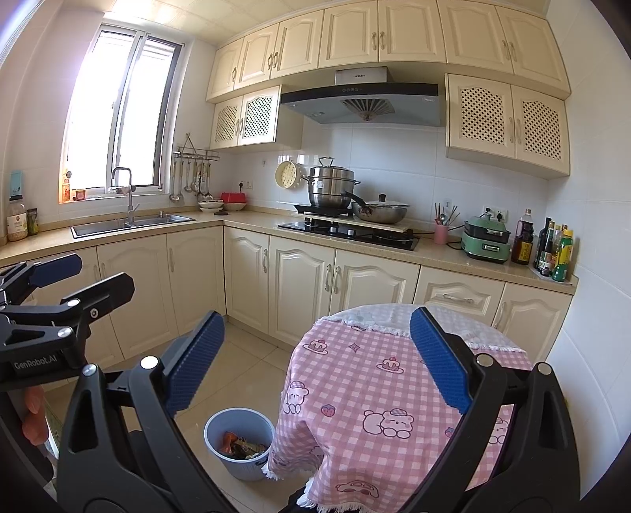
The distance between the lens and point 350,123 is 5.2 feet.
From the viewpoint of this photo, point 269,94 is 5.0 feet away.
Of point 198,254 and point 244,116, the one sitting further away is point 244,116.
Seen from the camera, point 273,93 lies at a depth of 4.9 feet.
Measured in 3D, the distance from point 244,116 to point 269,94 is 0.9 feet.
